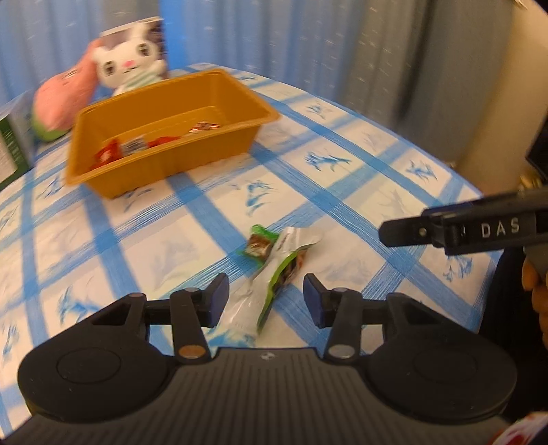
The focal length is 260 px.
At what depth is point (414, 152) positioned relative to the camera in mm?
368

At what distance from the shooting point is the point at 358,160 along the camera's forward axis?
1.132 feet

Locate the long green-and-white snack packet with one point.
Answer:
(274, 277)

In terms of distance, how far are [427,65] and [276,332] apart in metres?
1.26

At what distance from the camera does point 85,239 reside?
0.792 feet

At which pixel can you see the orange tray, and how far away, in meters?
(164, 164), 0.284 meters

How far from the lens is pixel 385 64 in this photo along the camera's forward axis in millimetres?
954

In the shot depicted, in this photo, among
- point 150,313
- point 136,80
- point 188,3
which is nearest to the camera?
point 150,313

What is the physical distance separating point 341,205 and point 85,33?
82.4 centimetres

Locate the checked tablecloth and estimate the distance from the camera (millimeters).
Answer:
(343, 178), 318 millimeters

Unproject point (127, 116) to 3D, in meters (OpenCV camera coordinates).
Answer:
(-0.237, -0.170, 0.364)

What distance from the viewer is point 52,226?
0.25 meters

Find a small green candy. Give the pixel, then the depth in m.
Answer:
(259, 243), 0.233 m

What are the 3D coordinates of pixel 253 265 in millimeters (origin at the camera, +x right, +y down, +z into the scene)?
(-13, 45, 234)

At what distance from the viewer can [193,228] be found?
0.855 ft

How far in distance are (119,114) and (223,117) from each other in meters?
0.18

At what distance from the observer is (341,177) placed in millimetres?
318

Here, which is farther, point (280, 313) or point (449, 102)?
point (449, 102)

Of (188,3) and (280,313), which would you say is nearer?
(280,313)

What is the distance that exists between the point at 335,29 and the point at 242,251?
3.246 ft

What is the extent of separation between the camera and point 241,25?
0.64 metres
